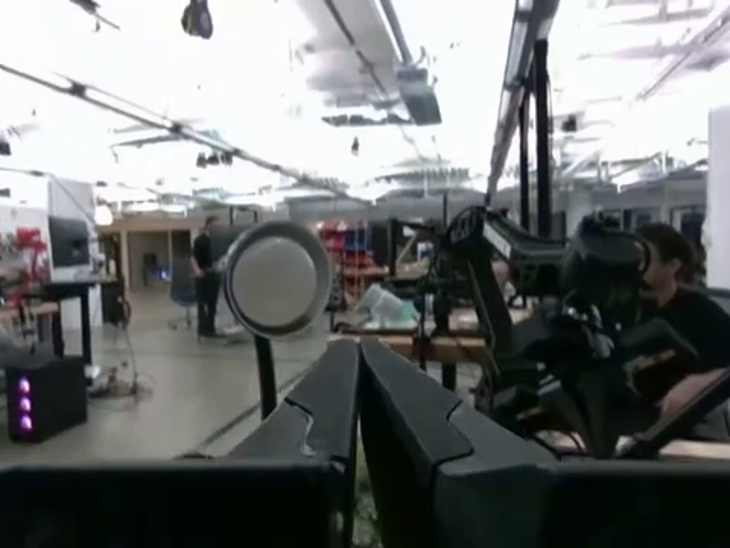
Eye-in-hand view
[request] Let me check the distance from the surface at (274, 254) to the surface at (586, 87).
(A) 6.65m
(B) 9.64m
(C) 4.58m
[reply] C
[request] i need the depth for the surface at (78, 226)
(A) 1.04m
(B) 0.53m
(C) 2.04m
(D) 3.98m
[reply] D
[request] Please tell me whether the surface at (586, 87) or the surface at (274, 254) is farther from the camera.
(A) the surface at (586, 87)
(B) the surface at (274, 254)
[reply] A
